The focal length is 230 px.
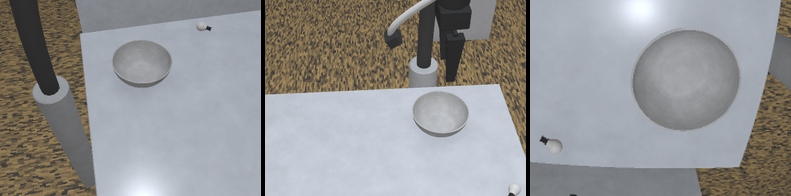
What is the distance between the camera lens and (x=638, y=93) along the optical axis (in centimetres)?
32.4

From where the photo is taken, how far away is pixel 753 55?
1.149 ft

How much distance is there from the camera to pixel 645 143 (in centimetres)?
41.4

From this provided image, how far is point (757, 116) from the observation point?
120.6 cm

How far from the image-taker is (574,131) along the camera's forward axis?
39.3cm
